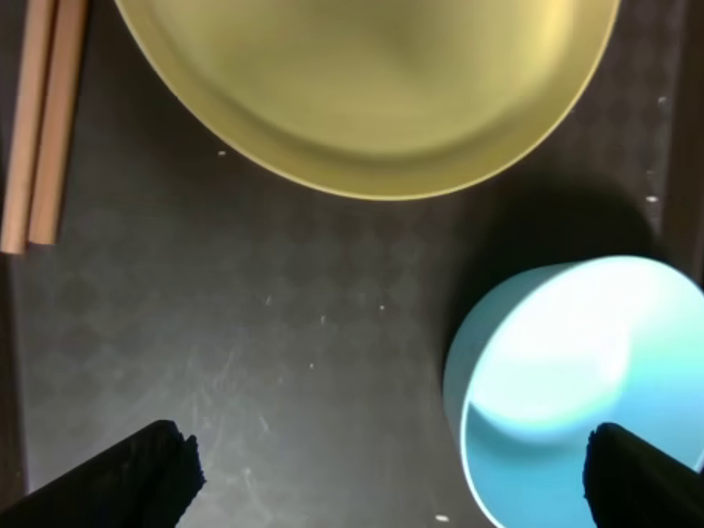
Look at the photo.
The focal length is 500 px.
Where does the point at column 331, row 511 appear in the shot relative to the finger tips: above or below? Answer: below
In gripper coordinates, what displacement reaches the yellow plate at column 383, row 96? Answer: 0.2 centimetres to the right, 4.9 centimetres up and 13.6 centimetres forward
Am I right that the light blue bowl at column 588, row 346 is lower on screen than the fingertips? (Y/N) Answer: N
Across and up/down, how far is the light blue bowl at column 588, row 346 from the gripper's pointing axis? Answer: 10.0 centimetres to the right and 6.2 centimetres down
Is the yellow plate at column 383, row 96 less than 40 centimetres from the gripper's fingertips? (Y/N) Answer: Y
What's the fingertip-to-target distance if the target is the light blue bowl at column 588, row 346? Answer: 17.3 centimetres
